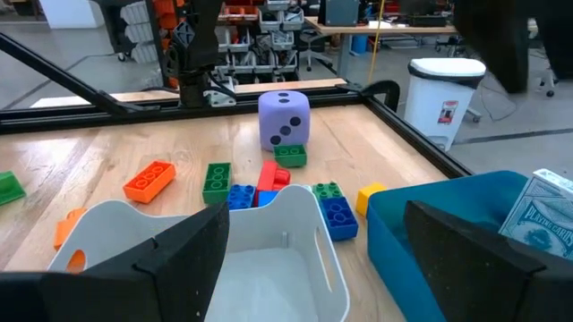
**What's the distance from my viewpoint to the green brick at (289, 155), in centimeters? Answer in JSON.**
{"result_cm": 43.9}

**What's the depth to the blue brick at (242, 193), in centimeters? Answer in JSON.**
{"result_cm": 35.0}

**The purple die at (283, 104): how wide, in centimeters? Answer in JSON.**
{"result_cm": 7.8}

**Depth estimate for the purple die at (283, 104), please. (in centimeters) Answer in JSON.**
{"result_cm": 44.1}

